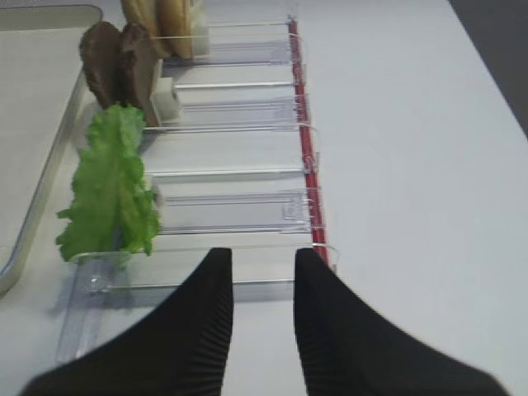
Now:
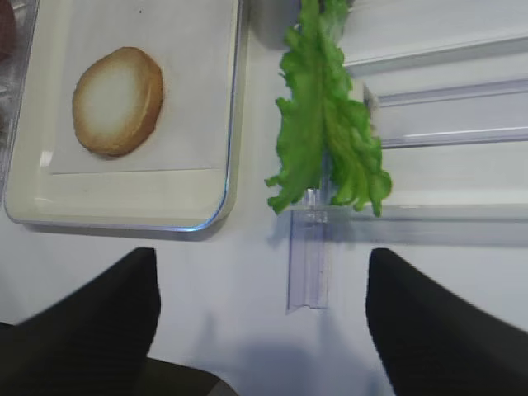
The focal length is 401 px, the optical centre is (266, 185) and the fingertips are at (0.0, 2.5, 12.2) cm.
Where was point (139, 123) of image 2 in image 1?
out of view
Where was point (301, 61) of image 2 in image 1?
[102, 133]
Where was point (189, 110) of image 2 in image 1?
out of view
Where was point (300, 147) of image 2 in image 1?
[92, 194]
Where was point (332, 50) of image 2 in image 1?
[127, 139]
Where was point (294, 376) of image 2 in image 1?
out of view
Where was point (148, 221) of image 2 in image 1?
out of view
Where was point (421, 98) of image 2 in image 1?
[196, 201]
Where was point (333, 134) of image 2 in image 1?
[123, 204]
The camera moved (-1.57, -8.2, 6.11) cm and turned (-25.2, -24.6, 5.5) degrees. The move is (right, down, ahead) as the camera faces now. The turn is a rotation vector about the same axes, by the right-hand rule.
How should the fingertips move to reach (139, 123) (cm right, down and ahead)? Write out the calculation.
In image 1: out of view, so can't triangulate
Depth ≈ 32.8 cm
Right of the camera = (x − centre x) × depth / focal length = (139 − 266) × 32.8 / 401 = -10.4 cm
Down from the camera = (y − centre y) × depth / focal length = (123 − 185) × 32.8 / 401 = -5.1 cm
Offset = (right, down, depth) − fingertips = (-10.4, -5.1, 32.8) − (0.0, 2.5, 12.2) = (-10.4, -7.6, 20.6) cm
Between the fingers? no
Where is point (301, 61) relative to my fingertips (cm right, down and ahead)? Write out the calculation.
In image 1: (102, 133)
Lens distortion: small
Corrected for the turn = (102, 133) rotated by (25.2, 24.6, -5.5) degrees = (261, -50)
Parallax in y = -50 − 61 = -111 px
Pixels from centre = -50 − 185 = -235 px
Depth = (focal length × move down − pixels from centre × move ahead) / parallax = (401 × (-8.2) − (-235) × 6.11) / (-111) = (-3288.2 − (-1435.85)) / (-111) = -1852.35 / (-111) = 16.7 cm
Right of the camera = (x − centre x) × depth / focal length = (301 − 266) × 16.7 / 401 = 1.5 cm
Down from the camera = (y − centre y) × depth / focal length = (61 − 185) × 16.7 / 401 = -5.2 cm
Offset = (right, down, depth) − fingertips = (1.5, -5.2, 16.7) − (0.0, 2.5, 12.2) = (1.5, -7.7, 4.5) cm
Between the fingers? no
